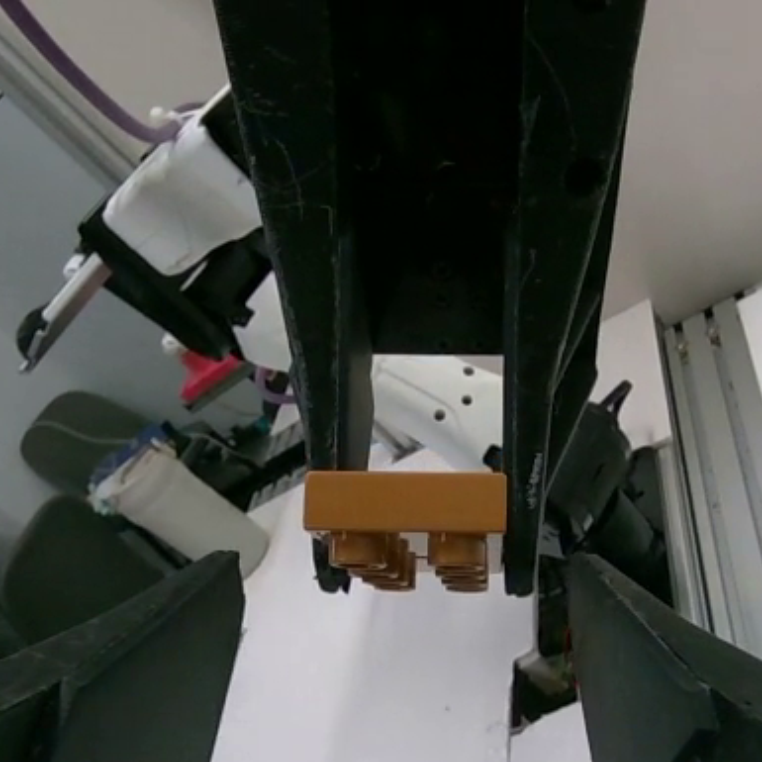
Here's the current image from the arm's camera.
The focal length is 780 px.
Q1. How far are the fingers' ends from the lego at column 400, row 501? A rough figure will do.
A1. Around 3 centimetres, I'd say.

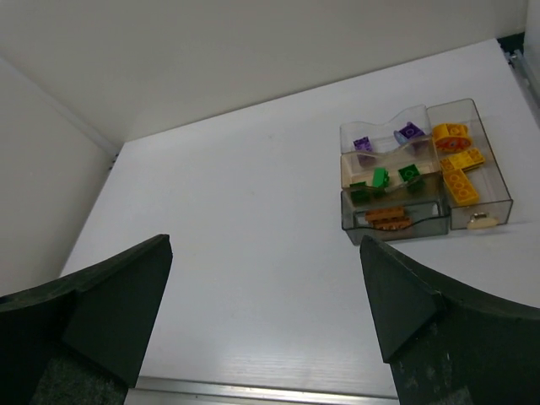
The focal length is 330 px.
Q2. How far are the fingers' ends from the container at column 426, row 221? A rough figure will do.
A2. Around 41 centimetres, I'd say.

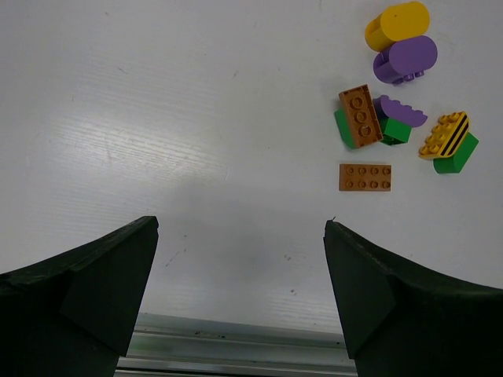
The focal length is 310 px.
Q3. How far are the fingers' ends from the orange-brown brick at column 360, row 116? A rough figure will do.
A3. Around 25 centimetres, I'd say.

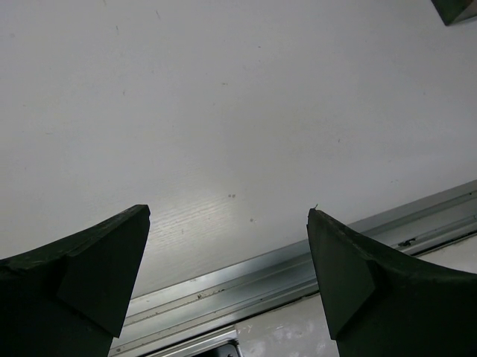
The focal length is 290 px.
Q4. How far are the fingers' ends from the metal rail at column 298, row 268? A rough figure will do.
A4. Around 26 centimetres, I'd say.

